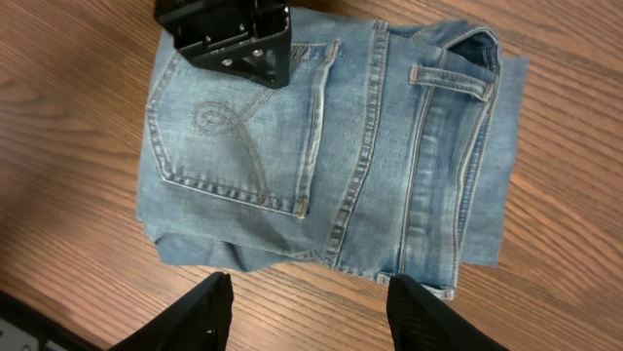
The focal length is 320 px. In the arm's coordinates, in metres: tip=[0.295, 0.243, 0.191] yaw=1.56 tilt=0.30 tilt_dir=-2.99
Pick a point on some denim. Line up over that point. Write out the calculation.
Denim: pixel (338, 171)
Going straight down, the gripper lands at: (318, 193)
Offset right in the image ≈ 0.015 m
Offset up in the image ≈ 0.017 m
Image right, in the arm's axes = (cos(yaw), sin(yaw)) = (cos(1.56), sin(1.56)) = (0.011, 1.000)
Image up, in the arm's axes = (-sin(yaw), cos(yaw)) = (-1.000, 0.011)
Move = offset right * image right + offset up * image up = 0.015 * (0.011, 1.000) + 0.017 * (-1.000, 0.011) = (-0.017, 0.015) m
Target = tip + move = (0.295, 0.243) + (-0.017, 0.015) = (0.278, 0.258) m
Length of the move = sqrt((-0.017)^2 + 0.015^2) = 0.023 m
Lined up to begin with (within 0.02 m)? 0.023 >= 0.02, so no
